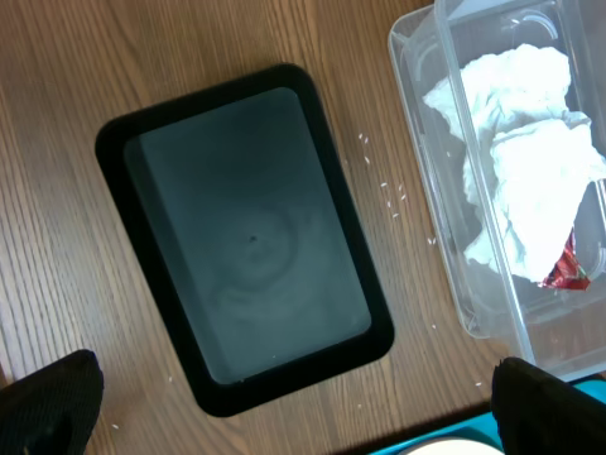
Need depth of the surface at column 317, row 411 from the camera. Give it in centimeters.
41.0 cm
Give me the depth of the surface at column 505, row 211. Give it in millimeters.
367 mm
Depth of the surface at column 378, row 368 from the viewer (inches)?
16.3 in
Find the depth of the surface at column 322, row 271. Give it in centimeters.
39.3 cm
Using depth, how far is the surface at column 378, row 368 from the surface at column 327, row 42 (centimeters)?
31.9 cm
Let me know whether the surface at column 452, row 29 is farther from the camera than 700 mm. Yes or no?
no
